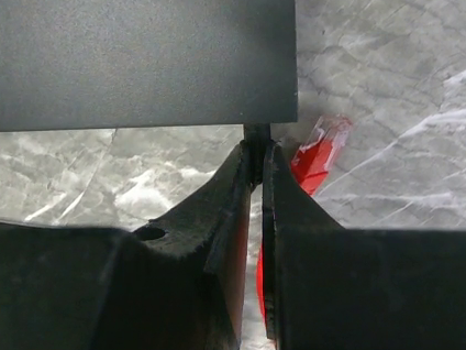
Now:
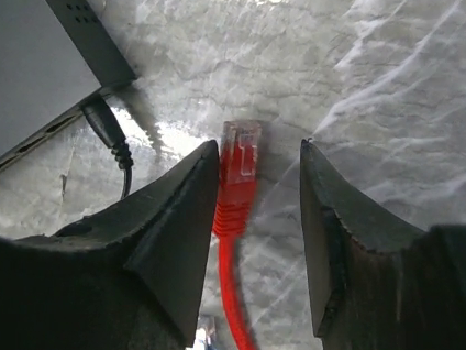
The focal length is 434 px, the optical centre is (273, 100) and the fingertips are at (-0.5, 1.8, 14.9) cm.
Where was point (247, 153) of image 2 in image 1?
[335, 150]
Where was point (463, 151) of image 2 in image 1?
out of view
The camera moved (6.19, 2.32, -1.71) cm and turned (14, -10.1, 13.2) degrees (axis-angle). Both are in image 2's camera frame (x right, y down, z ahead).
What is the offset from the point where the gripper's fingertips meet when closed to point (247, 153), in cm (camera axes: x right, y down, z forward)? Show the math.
In image 1: (335, 150)
Lens distortion: small
Corrected for the turn = (335, 150) rotated by (-14, 10.1, -13.2) degrees = (446, 240)
Shift in x = 446 - 247 = 199 px
Pixels from centre = 446 - 273 = 173 px
Depth = (focal length * move right - pixels from centre * move ahead) / shift = (434 * 6.19 - 173 * (-1.71)) / 199 = (2686.46 - (-295.83)) / 199 = 2982.29 / 199 = 15.0 cm
Right of the camera = (x - centre x) * depth / focal length = (247 - 273) * 15.0 / 434 = -0.9 cm
Down from the camera = (y - centre y) * depth / focal length = (153 - 100) * 15.0 / 434 = 1.8 cm
Offset = (right, down, depth) - fingertips = (-0.9, 1.8, 15.0) - (-0.5, 1.8, 14.9) = (-0.4, 0.0, 0.1) cm
Between the fingers? yes
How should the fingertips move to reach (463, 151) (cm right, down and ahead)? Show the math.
In image 1: out of view, so can't triangulate
Estimated depth: about 14.8 cm
Right of the camera = (x - centre x) * depth / focal length = (463 - 273) * 14.8 / 434 = 6.5 cm
Down from the camera = (y - centre y) * depth / focal length = (151 - 100) * 14.8 / 434 = 1.7 cm
Offset = (right, down, depth) - fingertips = (6.5, 1.7, 14.8) - (-0.5, 1.8, 14.9) = (7.0, -0.1, -0.1) cm
Between the fingers? no
